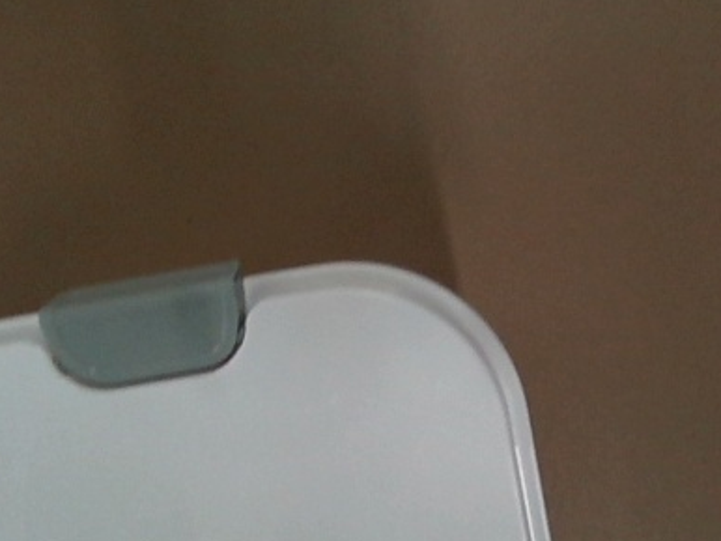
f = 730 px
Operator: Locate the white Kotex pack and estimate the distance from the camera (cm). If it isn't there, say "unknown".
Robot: unknown
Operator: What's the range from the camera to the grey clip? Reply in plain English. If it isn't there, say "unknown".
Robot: From where the picture was taken, the grey clip is about 23.5 centimetres away.
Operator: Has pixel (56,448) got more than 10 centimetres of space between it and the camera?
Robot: Yes.
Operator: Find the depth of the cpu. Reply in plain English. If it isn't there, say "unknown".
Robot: unknown
